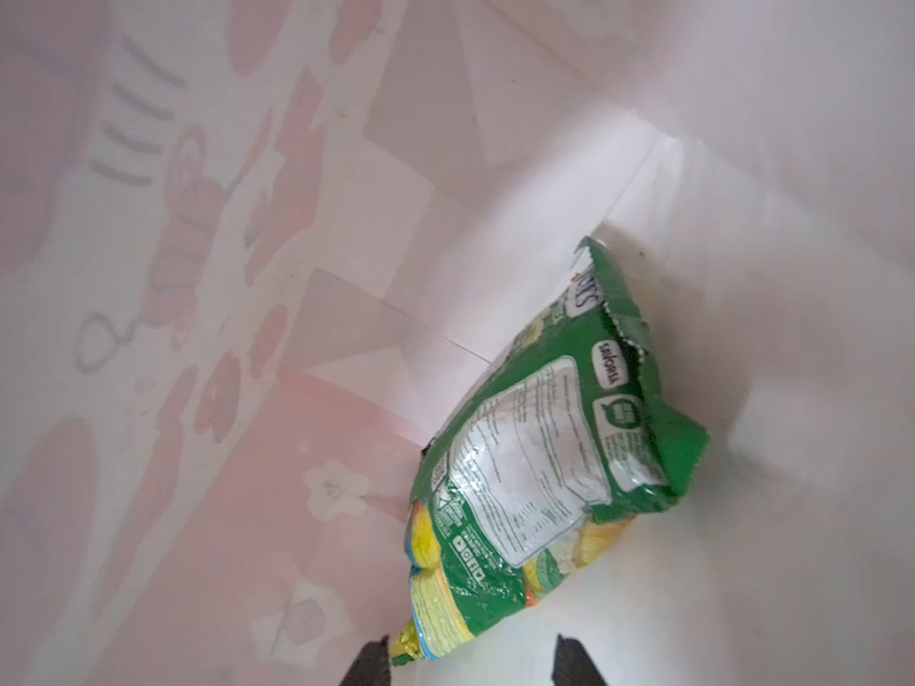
Is the separation between the green packet and the tool tip below 6 inches? Write 1 for yes and 0 for no.
=> 1
